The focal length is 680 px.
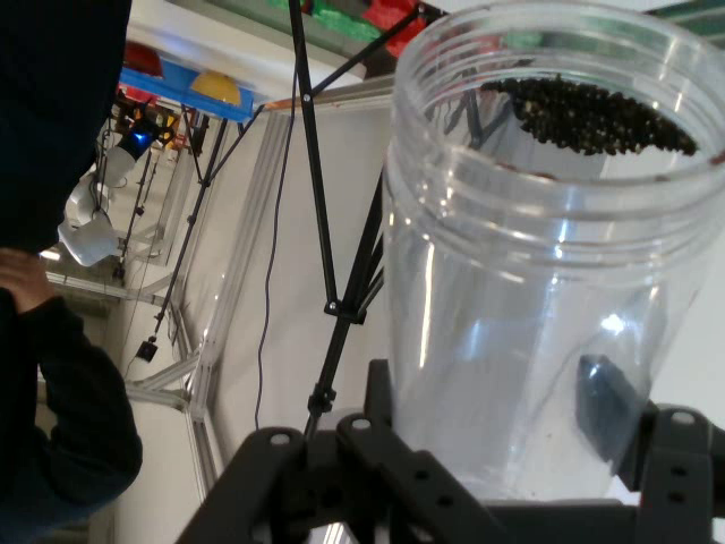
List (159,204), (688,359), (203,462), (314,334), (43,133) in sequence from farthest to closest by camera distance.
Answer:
(159,204), (203,462), (314,334), (43,133), (688,359)

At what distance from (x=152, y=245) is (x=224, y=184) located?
2.409m

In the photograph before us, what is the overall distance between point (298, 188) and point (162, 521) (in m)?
1.924

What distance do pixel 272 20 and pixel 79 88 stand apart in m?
0.475

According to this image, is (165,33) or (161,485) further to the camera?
(161,485)

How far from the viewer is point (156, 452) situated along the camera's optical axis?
3904 mm

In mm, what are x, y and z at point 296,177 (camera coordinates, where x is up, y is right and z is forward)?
(373, -254, 2654)

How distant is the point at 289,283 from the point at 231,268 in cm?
86.9

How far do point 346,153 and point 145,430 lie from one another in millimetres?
2956

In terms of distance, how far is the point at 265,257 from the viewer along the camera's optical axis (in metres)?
2.872

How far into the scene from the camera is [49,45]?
0.855 meters

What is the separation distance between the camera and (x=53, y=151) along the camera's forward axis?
0.908 metres

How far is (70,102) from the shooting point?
2.959 feet

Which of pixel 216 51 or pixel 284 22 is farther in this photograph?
pixel 216 51

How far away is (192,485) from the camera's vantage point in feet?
10.046

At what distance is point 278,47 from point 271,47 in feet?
0.076

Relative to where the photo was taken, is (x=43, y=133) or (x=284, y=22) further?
(x=284, y=22)

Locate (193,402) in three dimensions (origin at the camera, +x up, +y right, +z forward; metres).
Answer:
(-0.629, -0.816, 3.334)

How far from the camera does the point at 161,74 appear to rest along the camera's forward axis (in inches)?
76.92

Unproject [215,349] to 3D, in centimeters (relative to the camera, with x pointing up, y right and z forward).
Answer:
(-38.2, -72.9, 343.0)

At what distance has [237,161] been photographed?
3.878m

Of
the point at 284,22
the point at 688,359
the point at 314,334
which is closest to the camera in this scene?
the point at 688,359

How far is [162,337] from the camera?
15.975ft
